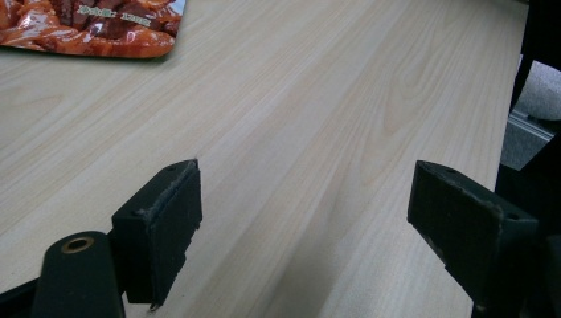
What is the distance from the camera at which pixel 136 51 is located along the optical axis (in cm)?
17.7

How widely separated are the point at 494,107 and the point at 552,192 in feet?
0.464

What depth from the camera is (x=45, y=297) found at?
0.049 metres

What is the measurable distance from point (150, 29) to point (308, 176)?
14.4cm

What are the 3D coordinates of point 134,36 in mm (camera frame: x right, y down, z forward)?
(-93, -78, 182)

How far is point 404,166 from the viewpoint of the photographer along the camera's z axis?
0.546ft

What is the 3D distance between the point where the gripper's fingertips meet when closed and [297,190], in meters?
0.038

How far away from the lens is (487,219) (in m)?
0.065

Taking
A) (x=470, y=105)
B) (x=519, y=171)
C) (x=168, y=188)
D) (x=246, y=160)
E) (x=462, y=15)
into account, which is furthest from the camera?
(x=519, y=171)

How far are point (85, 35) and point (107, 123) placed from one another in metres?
0.070

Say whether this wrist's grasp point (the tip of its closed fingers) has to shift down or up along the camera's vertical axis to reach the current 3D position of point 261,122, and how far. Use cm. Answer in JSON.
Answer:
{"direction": "up", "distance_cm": 2.8}

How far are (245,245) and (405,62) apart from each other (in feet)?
0.596

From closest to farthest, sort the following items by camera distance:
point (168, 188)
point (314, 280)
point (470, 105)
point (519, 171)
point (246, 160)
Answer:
point (168, 188)
point (314, 280)
point (246, 160)
point (470, 105)
point (519, 171)

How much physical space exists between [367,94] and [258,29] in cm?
9.5

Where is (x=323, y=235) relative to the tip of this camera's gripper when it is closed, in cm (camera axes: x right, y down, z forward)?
(1.1, 3.0, 2.5)

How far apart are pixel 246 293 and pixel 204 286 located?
18 mm

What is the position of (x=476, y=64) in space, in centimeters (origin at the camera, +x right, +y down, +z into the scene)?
(16.1, -7.6, 23.1)

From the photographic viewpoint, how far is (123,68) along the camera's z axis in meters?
0.177

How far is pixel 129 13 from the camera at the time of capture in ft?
0.627

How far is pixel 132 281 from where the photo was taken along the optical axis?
6.6 cm

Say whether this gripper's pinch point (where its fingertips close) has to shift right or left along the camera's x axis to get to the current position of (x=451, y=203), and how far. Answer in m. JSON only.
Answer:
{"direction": "right", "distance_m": 0.036}

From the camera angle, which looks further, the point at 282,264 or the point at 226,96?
the point at 226,96

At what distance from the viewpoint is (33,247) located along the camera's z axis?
11.8 cm

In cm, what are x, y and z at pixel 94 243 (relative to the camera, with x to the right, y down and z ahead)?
(-4.1, 1.9, 6.3)

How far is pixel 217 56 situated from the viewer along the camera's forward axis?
7.64 inches

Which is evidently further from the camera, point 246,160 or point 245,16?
point 245,16

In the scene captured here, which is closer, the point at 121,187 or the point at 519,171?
the point at 121,187
